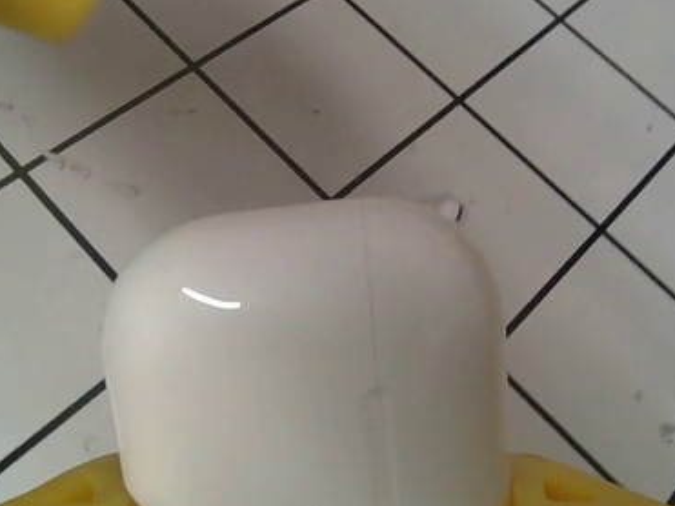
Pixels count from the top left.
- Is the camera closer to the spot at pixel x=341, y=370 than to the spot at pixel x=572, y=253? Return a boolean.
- true
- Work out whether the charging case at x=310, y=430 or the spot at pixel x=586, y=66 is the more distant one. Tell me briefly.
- the spot at pixel x=586, y=66
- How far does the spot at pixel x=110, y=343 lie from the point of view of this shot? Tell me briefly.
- It's roughly 77 millimeters from the lens.
